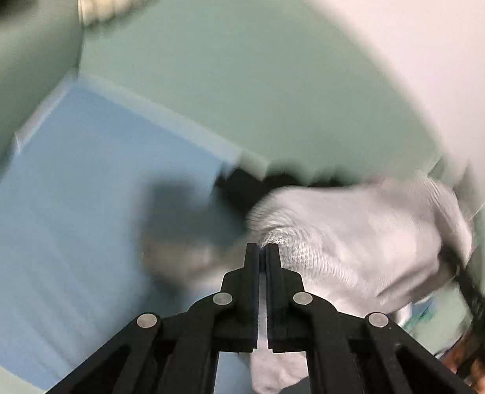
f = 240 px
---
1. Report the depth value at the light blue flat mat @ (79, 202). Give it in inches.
13.1
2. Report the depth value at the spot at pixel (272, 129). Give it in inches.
21.0
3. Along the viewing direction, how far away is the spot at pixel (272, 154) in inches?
22.8
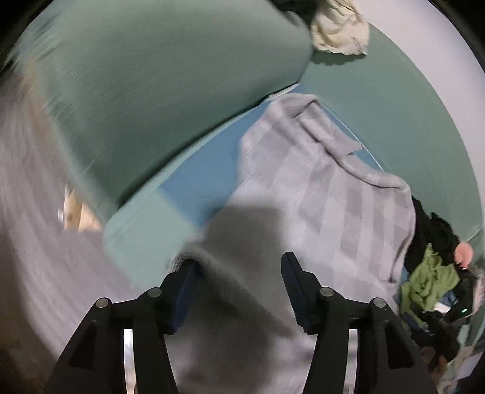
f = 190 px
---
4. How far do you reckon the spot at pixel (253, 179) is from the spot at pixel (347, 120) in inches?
16.3
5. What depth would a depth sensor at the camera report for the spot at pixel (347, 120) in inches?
17.8
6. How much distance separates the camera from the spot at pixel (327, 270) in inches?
9.5
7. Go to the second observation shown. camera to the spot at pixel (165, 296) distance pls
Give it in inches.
2.8
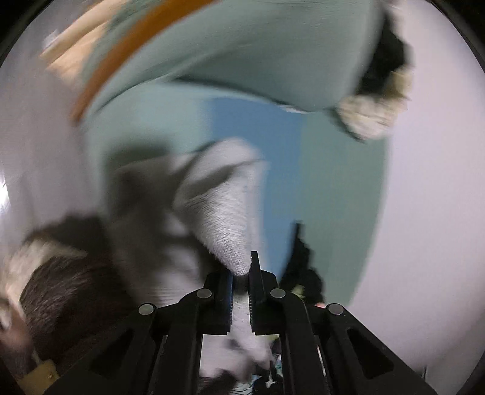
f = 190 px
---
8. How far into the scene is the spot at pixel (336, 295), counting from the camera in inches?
30.9
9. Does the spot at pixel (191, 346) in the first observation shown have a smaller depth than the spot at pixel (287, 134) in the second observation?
yep
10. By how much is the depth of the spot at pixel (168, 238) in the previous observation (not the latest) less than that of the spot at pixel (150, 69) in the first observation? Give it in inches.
10.0
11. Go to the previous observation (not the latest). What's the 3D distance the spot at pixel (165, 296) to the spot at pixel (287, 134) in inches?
13.1
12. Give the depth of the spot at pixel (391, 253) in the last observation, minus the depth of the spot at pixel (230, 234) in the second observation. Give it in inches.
18.6
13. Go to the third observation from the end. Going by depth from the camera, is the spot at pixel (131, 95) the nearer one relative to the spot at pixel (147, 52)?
nope
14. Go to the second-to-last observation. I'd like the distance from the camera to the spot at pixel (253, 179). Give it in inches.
10.3
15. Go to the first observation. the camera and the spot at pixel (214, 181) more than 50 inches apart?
nope
